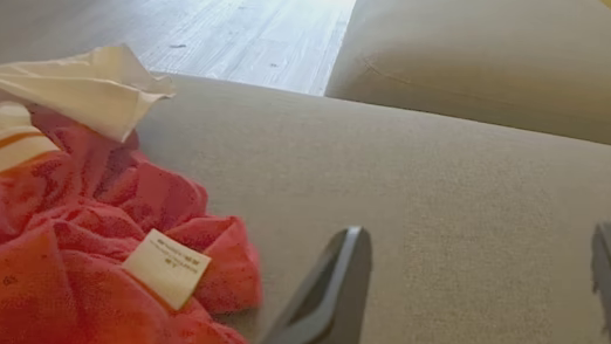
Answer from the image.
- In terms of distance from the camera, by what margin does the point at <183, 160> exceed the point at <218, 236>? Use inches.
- ~3.7 inches.
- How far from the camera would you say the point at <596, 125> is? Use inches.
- ~26.3 inches.
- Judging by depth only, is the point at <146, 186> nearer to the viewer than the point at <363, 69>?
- Yes.
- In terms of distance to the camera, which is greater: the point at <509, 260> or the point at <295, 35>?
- The point at <295, 35>.
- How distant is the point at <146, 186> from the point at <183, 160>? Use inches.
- ~3.1 inches.
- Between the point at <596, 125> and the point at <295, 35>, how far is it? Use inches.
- ~45.1 inches.
